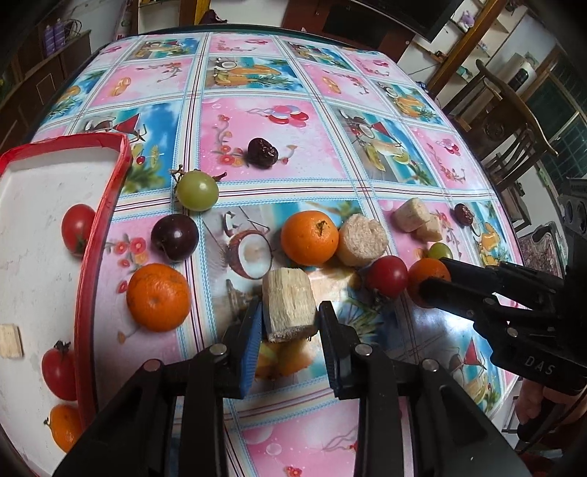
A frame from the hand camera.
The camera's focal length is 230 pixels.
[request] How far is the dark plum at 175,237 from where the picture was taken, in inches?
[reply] about 4.4 inches
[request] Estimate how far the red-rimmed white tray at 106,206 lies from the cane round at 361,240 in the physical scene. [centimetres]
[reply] about 16.3 centimetres
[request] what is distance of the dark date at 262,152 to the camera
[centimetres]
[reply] about 15.9 centimetres
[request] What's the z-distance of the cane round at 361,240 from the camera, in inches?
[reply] about 5.4 inches
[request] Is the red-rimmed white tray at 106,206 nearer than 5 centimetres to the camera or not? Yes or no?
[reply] no
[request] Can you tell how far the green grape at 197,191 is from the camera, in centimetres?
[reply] about 12.5 centimetres
